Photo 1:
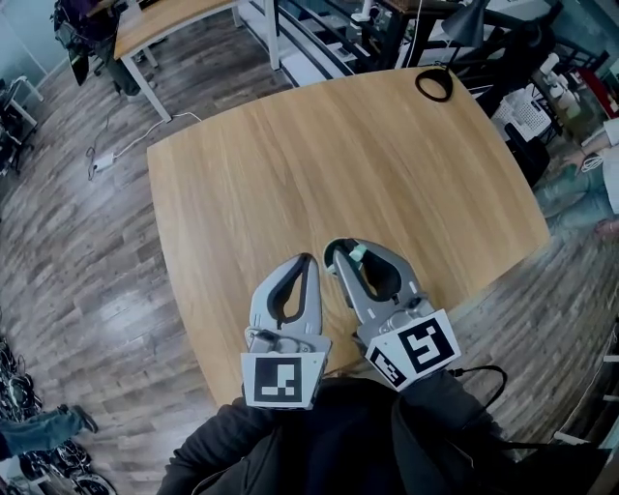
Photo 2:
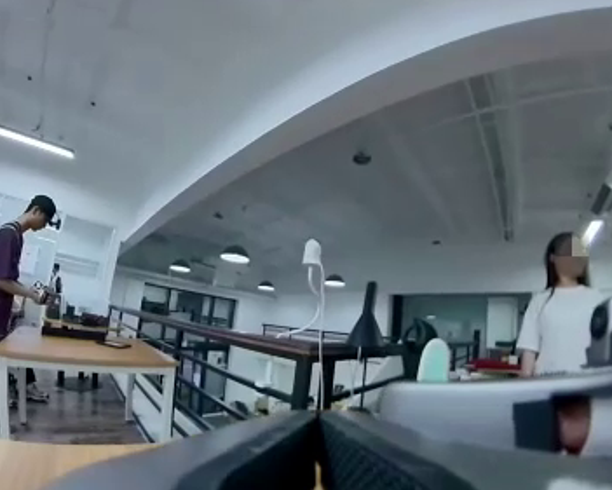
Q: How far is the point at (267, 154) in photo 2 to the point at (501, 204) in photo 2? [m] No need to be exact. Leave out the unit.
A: 4.1
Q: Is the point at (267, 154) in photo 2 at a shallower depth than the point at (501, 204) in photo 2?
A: yes
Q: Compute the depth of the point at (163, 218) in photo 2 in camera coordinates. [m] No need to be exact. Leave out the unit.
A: 2.9
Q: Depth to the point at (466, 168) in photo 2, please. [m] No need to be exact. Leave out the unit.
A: 3.2
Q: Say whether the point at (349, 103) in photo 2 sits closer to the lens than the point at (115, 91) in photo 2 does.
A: yes
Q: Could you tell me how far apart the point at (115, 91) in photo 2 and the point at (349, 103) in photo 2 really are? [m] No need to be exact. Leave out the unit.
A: 3.1
